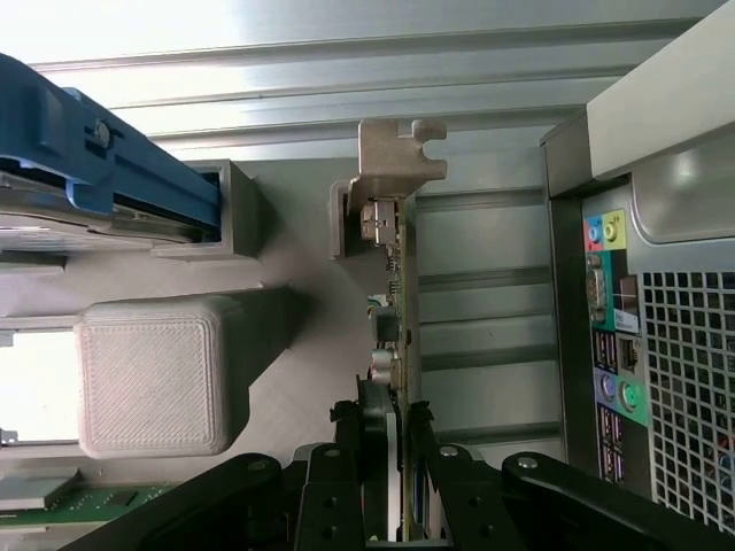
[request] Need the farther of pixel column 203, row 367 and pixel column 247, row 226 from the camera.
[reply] When pixel column 203, row 367 and pixel column 247, row 226 are compared by camera distance, the farther is pixel column 247, row 226.
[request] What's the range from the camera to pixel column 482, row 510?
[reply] The distance between the lens and pixel column 482, row 510 is 8.0 centimetres.
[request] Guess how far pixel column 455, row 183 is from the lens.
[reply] Pixel column 455, row 183 appears at a camera distance of 22.6 centimetres.
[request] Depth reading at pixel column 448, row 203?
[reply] By my estimate, pixel column 448, row 203 is 22.6 centimetres from the camera.
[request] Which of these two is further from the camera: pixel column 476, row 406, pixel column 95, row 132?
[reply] Between pixel column 95, row 132 and pixel column 476, row 406, the one that lies farther from the camera is pixel column 476, row 406.
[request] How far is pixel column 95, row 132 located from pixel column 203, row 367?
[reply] Pixel column 95, row 132 and pixel column 203, row 367 are 5.6 centimetres apart.
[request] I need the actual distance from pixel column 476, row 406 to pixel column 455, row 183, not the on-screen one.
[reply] distance from pixel column 476, row 406 to pixel column 455, row 183 is roughly 11.3 centimetres
